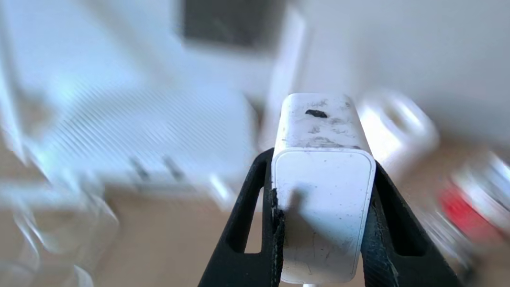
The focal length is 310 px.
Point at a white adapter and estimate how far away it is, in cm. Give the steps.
Pixel: (323, 163)
Endpoints: (273, 186), (371, 191)
Size in pixels = sqrt((371 - 273)**2 + (191 - 186)**2) = 98 px
True size ~ 2.9 cm
Depth = focal length * true size / size in pixels = 310 * 2.9 / 98 = 9.2 cm
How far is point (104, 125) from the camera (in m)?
0.337
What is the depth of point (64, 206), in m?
0.316
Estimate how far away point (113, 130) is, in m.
0.337
